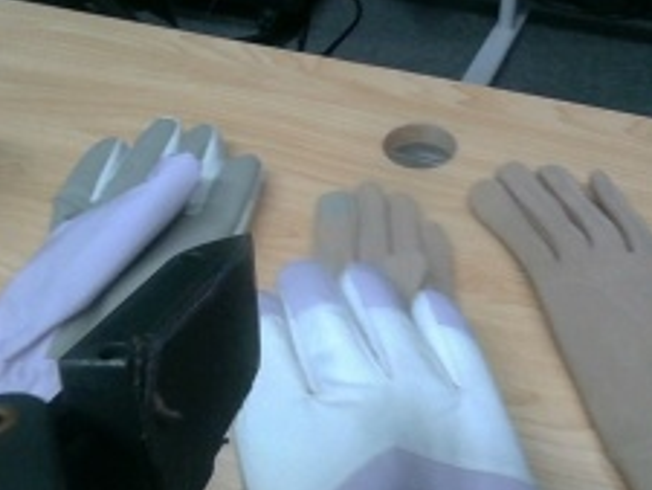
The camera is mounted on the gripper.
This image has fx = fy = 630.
[request] Can you tell me whether point (462, 346) or point (239, 56) is closer to the camera?
[reply] Point (462, 346)
[request] depth of point (540, 207)
[inches]
[reply] 13.5 inches
[request] From the camera's point of view, which is nearer: point (227, 474) or point (256, 462)?
[reply] Point (256, 462)
[request] What's the z-distance of point (601, 395) from the camera? [inches]
[reply] 10.5 inches
[request] How far is point (256, 450) from where the picture was taken? [inches]
[reply] 9.1 inches
[request] Tell me the distance between point (462, 346) and point (227, 474). [inches]
[reply] 4.4 inches
